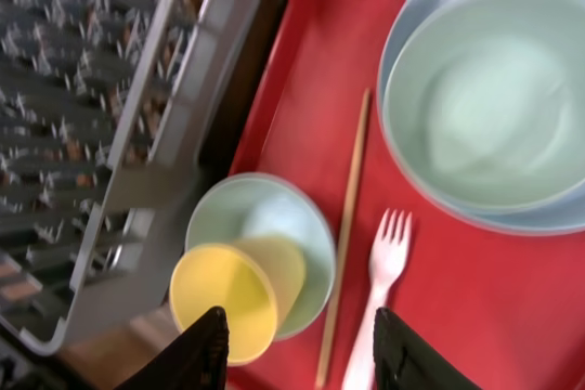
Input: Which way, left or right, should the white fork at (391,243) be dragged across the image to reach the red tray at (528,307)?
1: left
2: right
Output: 2
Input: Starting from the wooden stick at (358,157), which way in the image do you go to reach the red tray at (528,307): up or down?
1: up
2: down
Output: 2
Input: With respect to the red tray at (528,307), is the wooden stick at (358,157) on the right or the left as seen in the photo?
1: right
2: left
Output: 2
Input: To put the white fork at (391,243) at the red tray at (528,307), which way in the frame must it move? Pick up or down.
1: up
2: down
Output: 2
